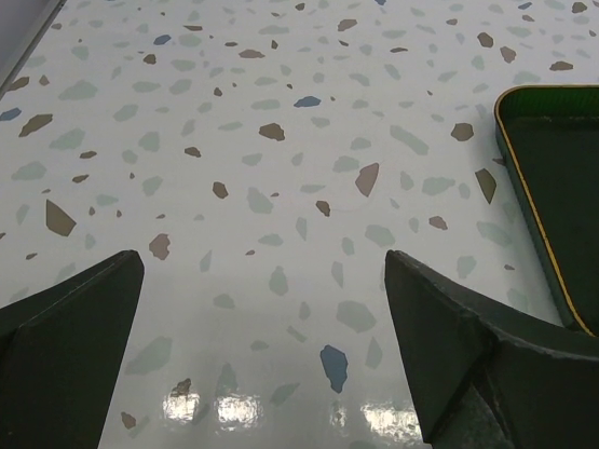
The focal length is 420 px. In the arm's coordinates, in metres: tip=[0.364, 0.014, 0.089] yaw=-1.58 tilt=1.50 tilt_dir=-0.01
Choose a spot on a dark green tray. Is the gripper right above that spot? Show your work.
Dark green tray: pixel (560, 133)
Spot straight below the gripper: (275, 337)
Error right in the picture: about 0.194 m
Error up in the picture: about 0.132 m
Picture right, in the arm's axes = (cos(yaw), sin(yaw)) = (cos(-1.58), sin(-1.58)) = (-0.009, -1.000)
Picture up, in the arm's axes = (-sin(yaw), cos(yaw)) = (1.000, -0.009)
Move = error right * picture right + error up * picture up = 0.194 * (-0.009, -1.000) + 0.132 * (1.000, -0.009) = (0.130, -0.195) m
Target = tip + move = (0.364, 0.014) + (0.130, -0.195) = (0.494, -0.181) m
Length of the move = sqrt(0.130^2 + (-0.195)^2) = 0.234 m
Lined up (within 0.02 m)? 0.234 >= 0.02, so no
